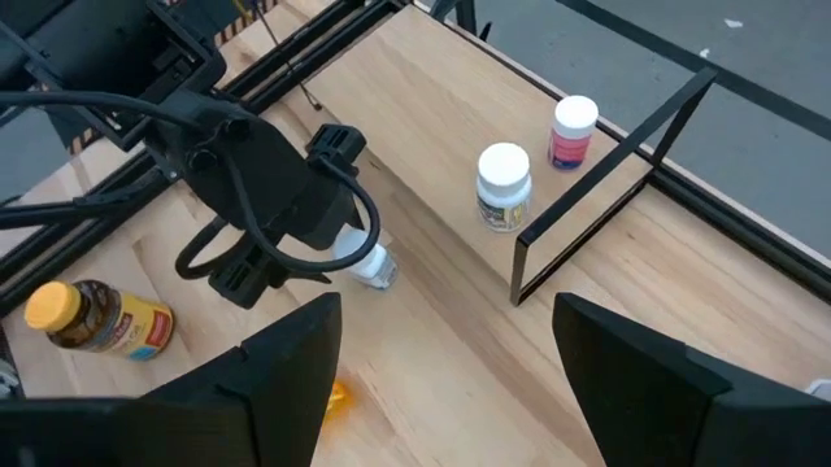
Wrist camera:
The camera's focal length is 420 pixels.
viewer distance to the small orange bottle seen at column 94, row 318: 42.2 centimetres
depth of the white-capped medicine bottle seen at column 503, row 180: 35.9 centimetres
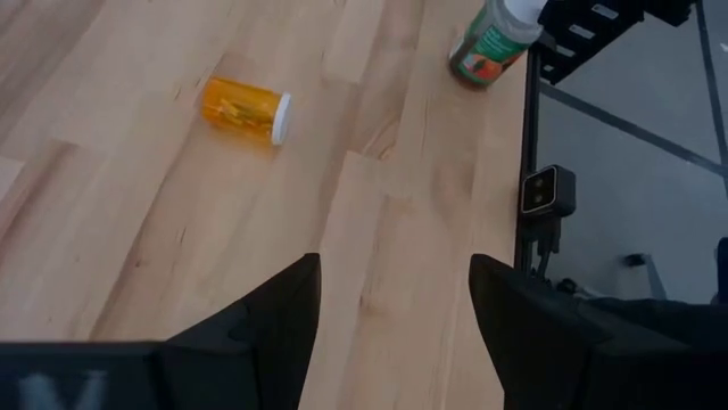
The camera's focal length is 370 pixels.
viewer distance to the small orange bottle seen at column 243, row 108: 30.3 centimetres
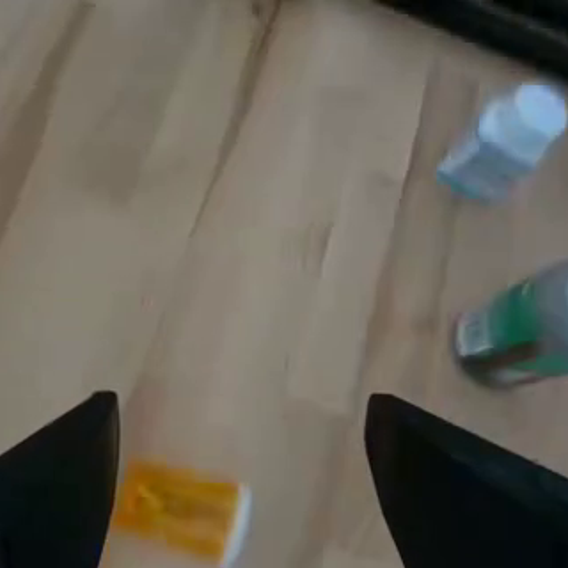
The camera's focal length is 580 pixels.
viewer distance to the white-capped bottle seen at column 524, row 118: 36.8 centimetres
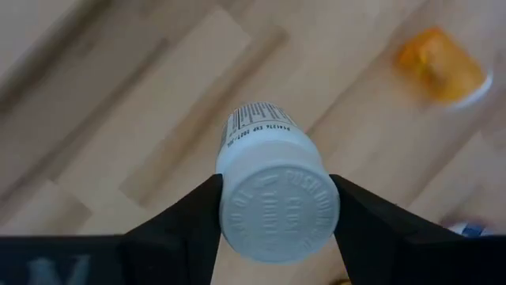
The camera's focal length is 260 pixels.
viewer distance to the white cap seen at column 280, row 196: 8.5 centimetres
